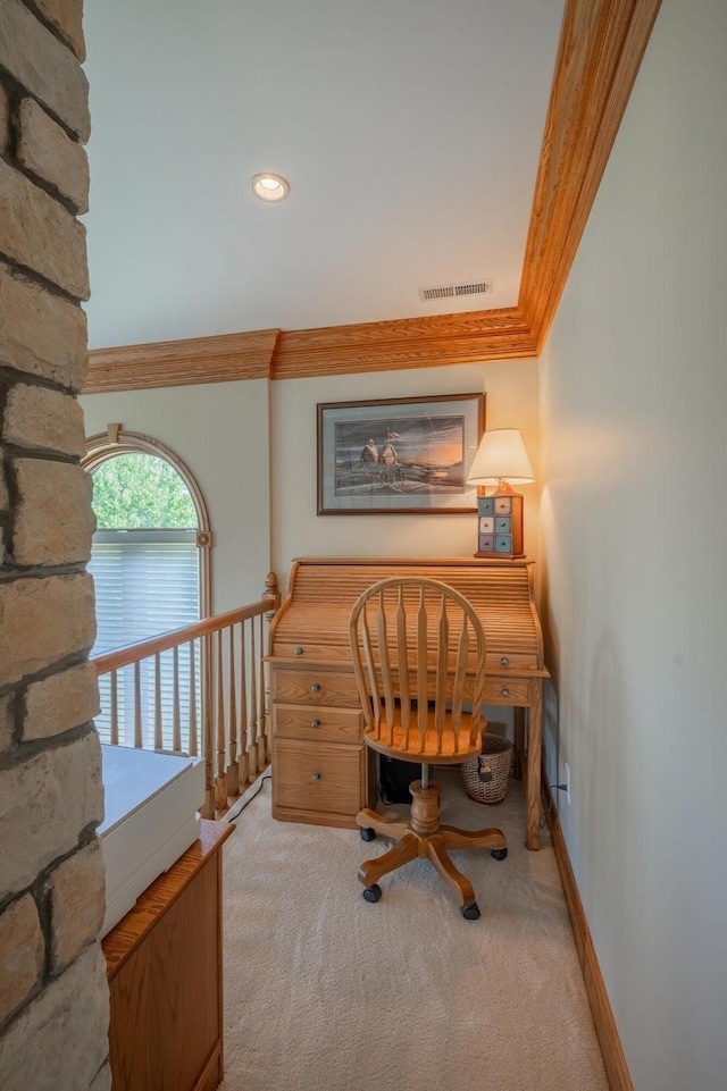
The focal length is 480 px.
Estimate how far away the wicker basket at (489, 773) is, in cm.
225.6
